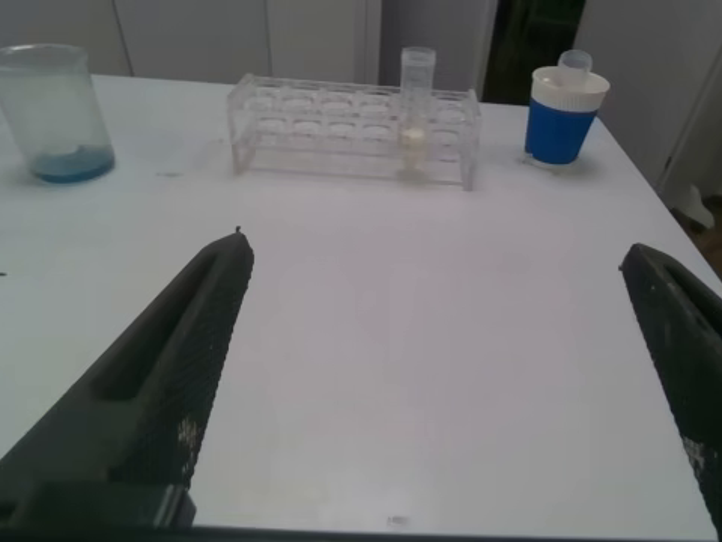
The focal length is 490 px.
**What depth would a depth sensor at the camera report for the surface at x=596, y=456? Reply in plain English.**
0.264 m from the camera.

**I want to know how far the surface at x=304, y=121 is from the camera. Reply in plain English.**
It's 0.508 m away.

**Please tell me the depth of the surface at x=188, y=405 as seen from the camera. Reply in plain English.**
Around 0.090 m.

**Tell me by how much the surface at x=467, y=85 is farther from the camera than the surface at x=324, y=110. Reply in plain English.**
Approximately 0.701 m.

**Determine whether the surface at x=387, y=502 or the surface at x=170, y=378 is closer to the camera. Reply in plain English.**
The surface at x=170, y=378 sits closer.

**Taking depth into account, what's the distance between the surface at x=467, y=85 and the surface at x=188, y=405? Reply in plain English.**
It's about 1.255 m.

